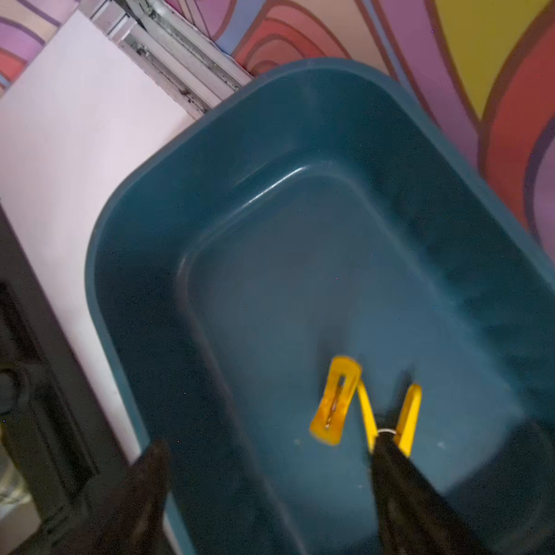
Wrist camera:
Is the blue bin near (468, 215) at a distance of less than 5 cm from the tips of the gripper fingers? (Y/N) N.
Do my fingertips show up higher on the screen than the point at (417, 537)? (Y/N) Y.
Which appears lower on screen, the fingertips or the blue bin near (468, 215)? The fingertips.
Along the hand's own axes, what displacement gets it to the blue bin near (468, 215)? 7.8 cm to the right / 5.3 cm up / 6.1 cm forward.
